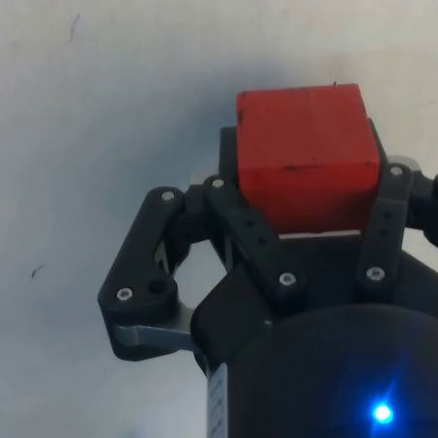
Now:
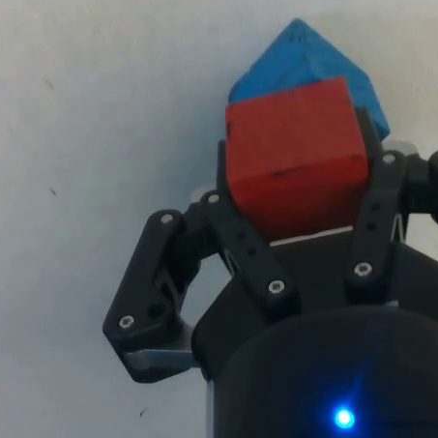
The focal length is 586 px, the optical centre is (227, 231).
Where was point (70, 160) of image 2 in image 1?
out of view
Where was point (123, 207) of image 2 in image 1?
out of view
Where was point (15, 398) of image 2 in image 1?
out of view
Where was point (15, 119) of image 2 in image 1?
out of view
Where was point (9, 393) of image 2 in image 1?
out of view
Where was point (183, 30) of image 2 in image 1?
out of view
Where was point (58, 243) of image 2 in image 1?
out of view
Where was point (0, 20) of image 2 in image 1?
out of view
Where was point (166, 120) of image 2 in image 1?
out of view
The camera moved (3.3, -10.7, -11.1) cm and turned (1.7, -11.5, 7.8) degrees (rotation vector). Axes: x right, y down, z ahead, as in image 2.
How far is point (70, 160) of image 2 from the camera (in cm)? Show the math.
Match in image 1: out of view, so can't triangulate
Depth ≈ 32.2 cm
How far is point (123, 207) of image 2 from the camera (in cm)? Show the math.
Match in image 1: out of view, so can't triangulate
Depth ≈ 34.5 cm
